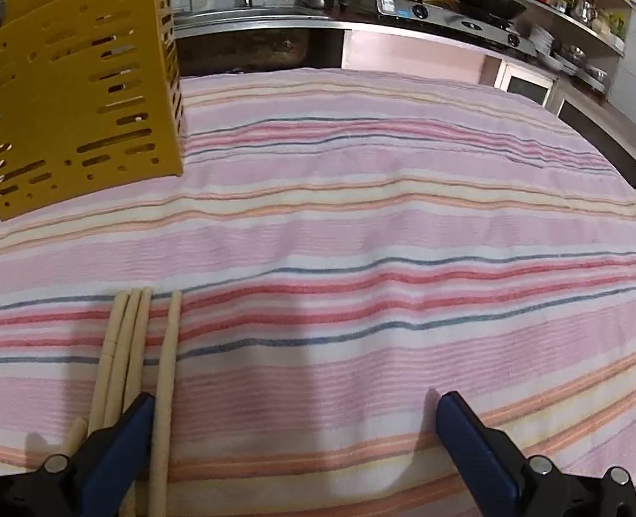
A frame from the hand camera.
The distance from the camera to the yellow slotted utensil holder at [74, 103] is 13.6 centimeters.
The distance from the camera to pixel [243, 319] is 12.4 centimeters.
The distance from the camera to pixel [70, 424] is 8.7 centimeters.
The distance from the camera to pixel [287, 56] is 86.7 centimeters.
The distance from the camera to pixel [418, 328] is 12.6 centimeters.
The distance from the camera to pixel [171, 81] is 17.0 centimeters.
